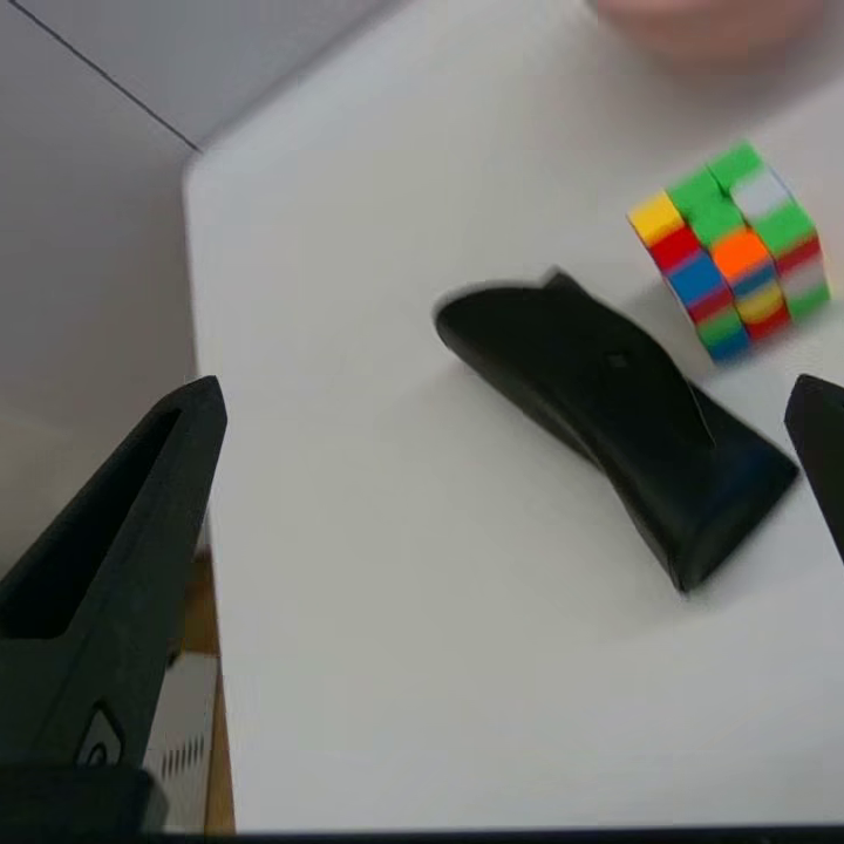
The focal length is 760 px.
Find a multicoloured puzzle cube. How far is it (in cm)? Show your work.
Position in the image: (726, 230)
Edges: (693, 175), (783, 326)
Span in pixels = √((783 − 693)² + (326 − 175)²) = 176 px
Physical span ≈ 7.4 cm
Depth = focal length × physical span / span in pixels = 760 × 7.4 / 176 = 32.0 cm
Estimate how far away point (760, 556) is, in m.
0.299
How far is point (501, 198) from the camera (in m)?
0.431
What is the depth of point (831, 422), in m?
0.109
